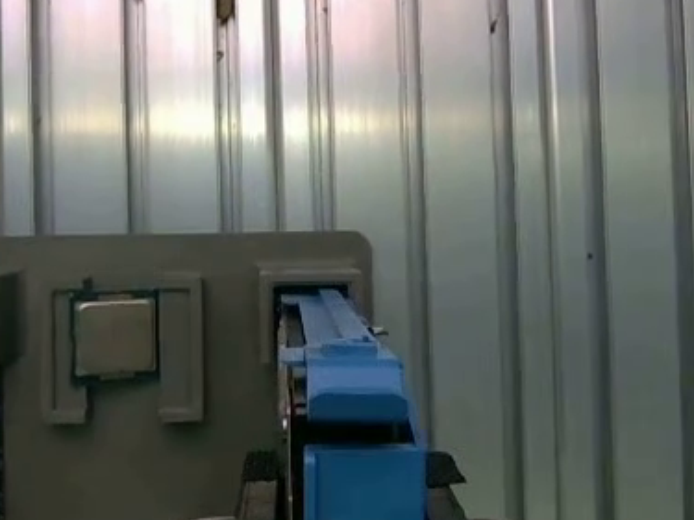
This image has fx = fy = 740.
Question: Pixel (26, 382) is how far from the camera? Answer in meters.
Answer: 0.301m

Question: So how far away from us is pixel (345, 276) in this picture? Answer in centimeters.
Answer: 29.6cm

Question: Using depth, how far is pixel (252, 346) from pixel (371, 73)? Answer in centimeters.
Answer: 12.8cm

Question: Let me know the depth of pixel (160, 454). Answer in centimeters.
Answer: 30.8cm

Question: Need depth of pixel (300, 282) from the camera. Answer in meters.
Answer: 0.281m

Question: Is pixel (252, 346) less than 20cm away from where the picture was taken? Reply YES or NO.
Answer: NO

